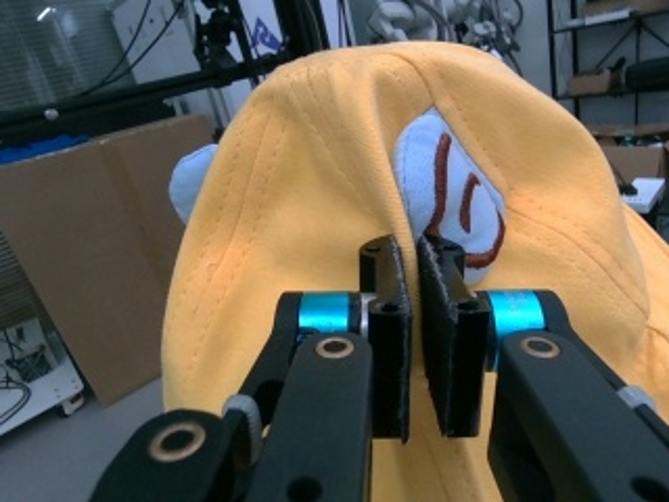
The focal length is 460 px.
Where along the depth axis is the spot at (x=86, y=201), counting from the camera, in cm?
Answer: about 157.3 centimeters
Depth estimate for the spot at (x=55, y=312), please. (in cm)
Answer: about 160.5 centimeters
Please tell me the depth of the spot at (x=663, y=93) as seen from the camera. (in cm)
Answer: about 236.1 centimeters
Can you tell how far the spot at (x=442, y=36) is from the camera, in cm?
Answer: about 255.6 centimeters
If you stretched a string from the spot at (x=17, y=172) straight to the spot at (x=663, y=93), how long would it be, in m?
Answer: about 2.986 meters
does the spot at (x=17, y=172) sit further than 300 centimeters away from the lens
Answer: no
